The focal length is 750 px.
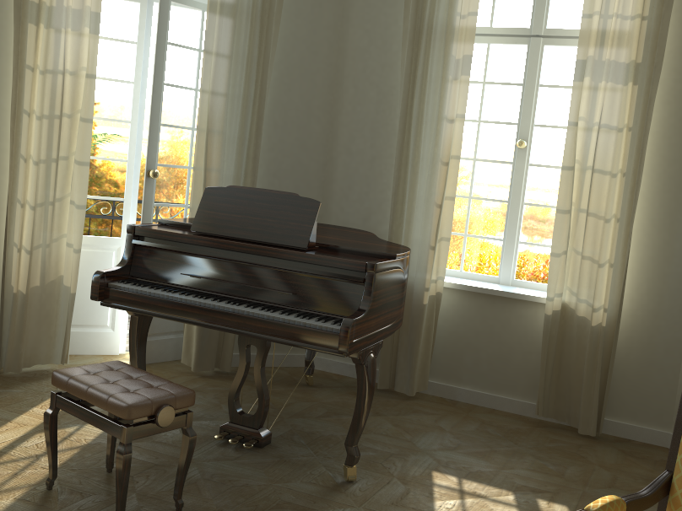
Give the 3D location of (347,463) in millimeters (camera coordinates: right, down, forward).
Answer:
(33, 1065, 3856)

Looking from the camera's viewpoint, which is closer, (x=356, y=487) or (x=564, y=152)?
(x=356, y=487)

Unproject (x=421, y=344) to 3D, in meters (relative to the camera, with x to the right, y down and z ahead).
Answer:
(0.58, 0.64, 5.36)

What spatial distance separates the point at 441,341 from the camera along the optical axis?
5535mm

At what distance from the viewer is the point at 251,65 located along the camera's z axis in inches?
209

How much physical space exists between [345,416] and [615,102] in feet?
8.77

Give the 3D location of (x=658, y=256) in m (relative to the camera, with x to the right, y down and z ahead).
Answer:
(2.09, 0.01, 4.91)

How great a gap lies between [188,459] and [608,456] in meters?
2.71

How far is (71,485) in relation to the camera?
350 cm

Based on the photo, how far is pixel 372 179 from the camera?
5.67 meters

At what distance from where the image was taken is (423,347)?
5380mm

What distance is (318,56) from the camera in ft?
18.6

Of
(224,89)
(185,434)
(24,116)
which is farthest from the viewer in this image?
(224,89)

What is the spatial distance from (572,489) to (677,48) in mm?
2845

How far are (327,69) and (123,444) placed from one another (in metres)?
3.54

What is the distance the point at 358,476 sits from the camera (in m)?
3.95

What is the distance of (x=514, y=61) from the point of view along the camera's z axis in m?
5.51

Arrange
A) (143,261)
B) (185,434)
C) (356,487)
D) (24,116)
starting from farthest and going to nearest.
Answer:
(24,116) → (143,261) → (356,487) → (185,434)

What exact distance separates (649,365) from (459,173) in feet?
6.32

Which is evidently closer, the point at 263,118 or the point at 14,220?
the point at 14,220

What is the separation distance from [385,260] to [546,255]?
86.3 inches

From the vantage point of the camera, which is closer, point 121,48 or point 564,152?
point 564,152

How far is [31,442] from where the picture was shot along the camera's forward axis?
3.94 meters
